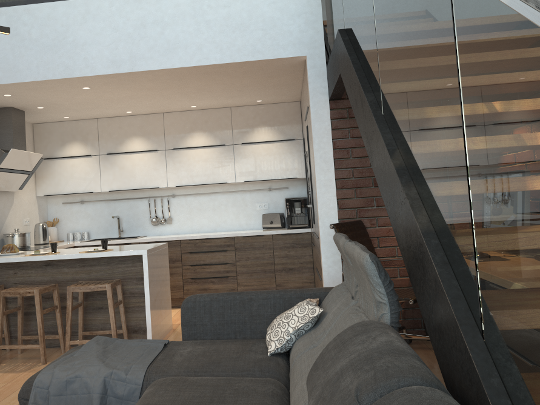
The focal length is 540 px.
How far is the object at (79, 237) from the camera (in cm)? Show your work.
Endpoints: (67, 237), (88, 236)
True size: about 28.8 cm
Size in the image = sqrt((88 - 67)^2 + (237 - 236)^2) = 21 px
Depth = focal length * true size / size in the image = 540 * 28.8 / 21 = 740.6 cm
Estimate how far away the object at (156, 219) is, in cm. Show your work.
Endpoints: (155, 198), (155, 225)
True size: about 35.8 cm
Size in the image = 225 - 198 = 27 px
Depth = focal length * true size / size in the image = 540 * 35.8 / 27 = 716.0 cm
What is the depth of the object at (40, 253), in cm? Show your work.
Endpoints: (27, 254), (47, 254)
True size: about 18.1 cm
Size in the image = 47 - 27 = 20 px
Depth = focal length * true size / size in the image = 540 * 18.1 / 20 = 488.7 cm
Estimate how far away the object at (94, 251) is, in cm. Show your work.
Endpoints: (79, 252), (112, 249)
True size: about 29.9 cm
Size in the image = sqrt((112 - 79)^2 + (252 - 249)^2) = 33 px
Depth = focal length * true size / size in the image = 540 * 29.9 / 33 = 489.3 cm
